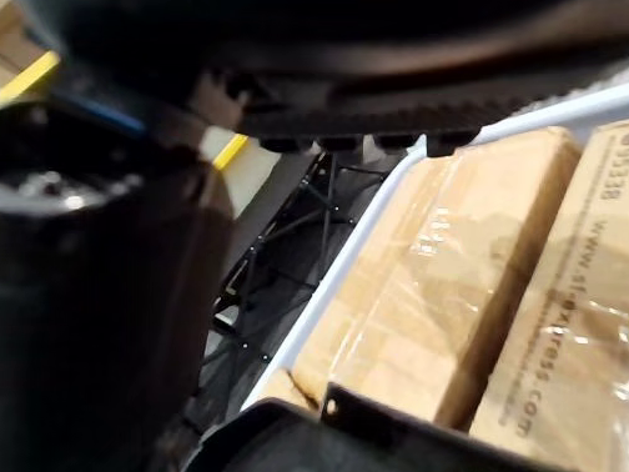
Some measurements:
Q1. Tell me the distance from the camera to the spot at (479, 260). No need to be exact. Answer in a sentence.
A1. The range from the camera to the spot at (479, 260) is 0.18 m.

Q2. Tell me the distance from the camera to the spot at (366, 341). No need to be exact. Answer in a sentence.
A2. The range from the camera to the spot at (366, 341) is 0.21 m.

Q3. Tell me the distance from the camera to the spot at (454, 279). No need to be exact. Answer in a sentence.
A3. The range from the camera to the spot at (454, 279) is 0.19 m.

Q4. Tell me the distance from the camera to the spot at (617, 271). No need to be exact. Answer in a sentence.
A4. The range from the camera to the spot at (617, 271) is 0.14 m.

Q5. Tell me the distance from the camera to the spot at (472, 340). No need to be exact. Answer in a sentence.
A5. The range from the camera to the spot at (472, 340) is 0.16 m.

